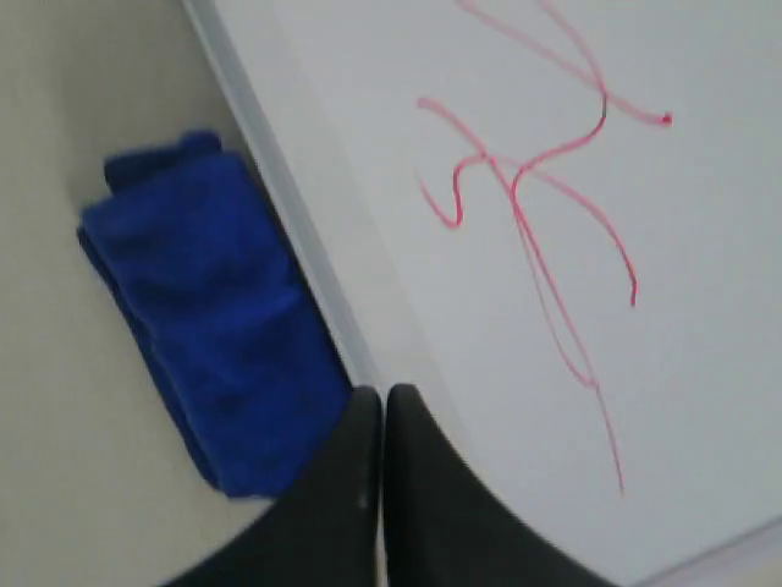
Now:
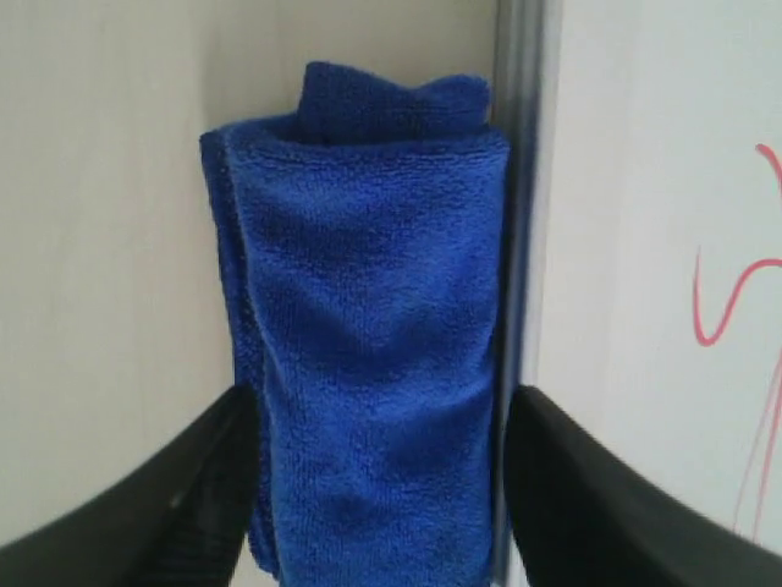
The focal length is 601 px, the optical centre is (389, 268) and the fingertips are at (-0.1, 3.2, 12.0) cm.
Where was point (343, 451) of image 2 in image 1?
[212, 362]
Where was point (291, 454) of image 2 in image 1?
[182, 379]
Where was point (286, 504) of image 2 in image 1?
[192, 411]
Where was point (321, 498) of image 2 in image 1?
[211, 398]
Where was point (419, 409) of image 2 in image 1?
[251, 319]
